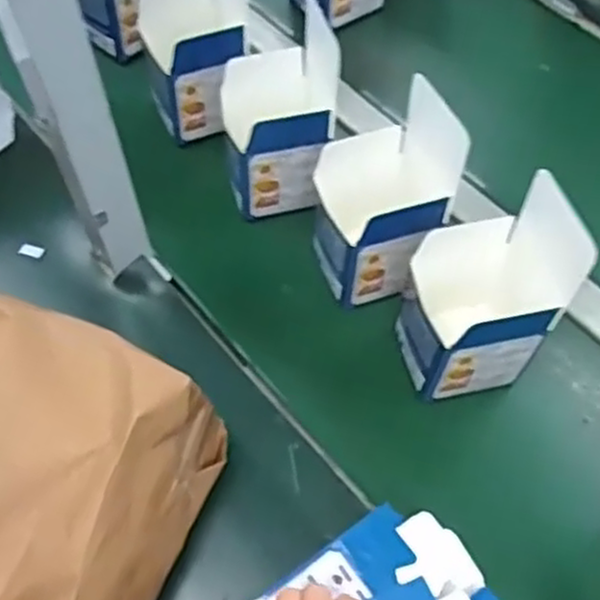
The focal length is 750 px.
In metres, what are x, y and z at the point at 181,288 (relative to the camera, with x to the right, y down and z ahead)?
(-0.108, -0.010, 0.679)

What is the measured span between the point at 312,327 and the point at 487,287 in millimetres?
155

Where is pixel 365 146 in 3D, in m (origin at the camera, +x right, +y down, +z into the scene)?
(0.054, -0.127, 0.634)

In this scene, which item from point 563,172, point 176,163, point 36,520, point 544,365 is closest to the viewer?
point 36,520

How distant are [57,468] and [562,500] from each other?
372mm

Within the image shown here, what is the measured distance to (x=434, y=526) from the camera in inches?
20.49

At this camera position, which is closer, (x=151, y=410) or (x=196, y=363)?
(x=151, y=410)

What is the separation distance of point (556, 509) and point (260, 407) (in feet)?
0.790

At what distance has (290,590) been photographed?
46.0cm

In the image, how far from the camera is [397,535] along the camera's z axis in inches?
20.11

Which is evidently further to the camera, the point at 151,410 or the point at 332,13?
the point at 332,13

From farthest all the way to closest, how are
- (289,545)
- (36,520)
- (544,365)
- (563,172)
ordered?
(563,172) > (544,365) > (289,545) > (36,520)

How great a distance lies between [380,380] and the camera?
2.098 feet

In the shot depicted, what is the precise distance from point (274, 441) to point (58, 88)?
0.309 meters

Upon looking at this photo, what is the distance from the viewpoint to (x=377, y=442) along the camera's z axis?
0.612 meters

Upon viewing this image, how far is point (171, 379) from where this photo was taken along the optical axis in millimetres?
484

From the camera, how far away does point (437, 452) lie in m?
0.607

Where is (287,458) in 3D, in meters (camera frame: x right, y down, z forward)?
(-0.010, 0.125, 0.594)

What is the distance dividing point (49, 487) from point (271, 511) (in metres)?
0.185

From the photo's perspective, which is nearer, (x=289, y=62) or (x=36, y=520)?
(x=36, y=520)

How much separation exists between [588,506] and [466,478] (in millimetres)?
90

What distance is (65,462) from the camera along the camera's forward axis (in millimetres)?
463

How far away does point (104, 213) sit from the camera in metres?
0.605
